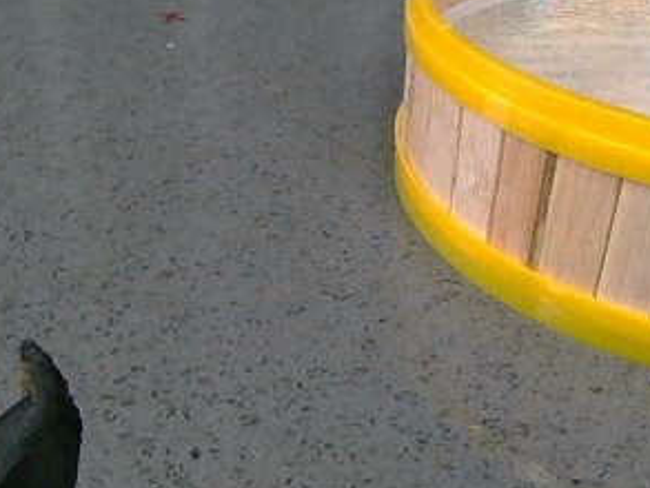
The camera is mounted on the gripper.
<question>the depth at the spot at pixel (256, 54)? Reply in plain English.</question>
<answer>0.407 m or so.</answer>
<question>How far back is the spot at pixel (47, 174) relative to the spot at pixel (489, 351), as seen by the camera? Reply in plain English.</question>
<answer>0.075 m.</answer>
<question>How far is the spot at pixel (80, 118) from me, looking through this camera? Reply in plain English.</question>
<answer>Approximately 0.345 m.</answer>
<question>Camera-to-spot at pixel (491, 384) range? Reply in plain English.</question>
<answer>Approximately 0.220 m.</answer>
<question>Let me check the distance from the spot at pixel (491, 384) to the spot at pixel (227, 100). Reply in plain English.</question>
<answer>About 0.189 m.</answer>
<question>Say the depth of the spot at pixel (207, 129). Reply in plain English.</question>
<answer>That's 0.338 m.</answer>
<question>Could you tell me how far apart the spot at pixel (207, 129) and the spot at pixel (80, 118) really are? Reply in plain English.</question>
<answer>approx 0.050 m</answer>
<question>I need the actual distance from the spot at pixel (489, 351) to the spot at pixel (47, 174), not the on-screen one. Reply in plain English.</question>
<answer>approx 0.165 m</answer>
